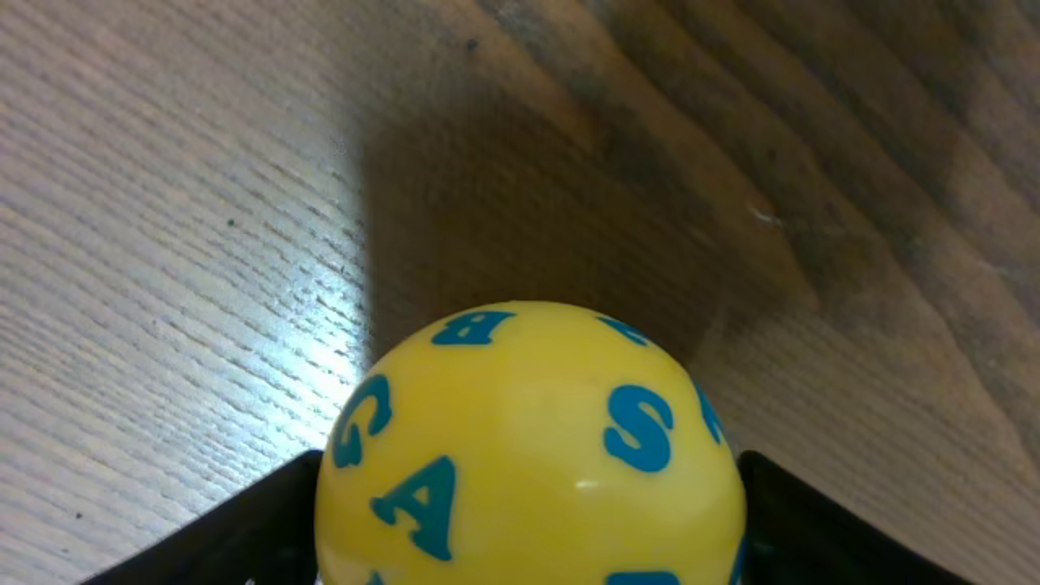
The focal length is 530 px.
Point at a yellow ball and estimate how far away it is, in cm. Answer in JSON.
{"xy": [528, 468], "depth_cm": 6.2}
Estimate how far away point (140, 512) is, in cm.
12.6
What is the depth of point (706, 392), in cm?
12.1
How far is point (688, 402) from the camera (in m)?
0.073
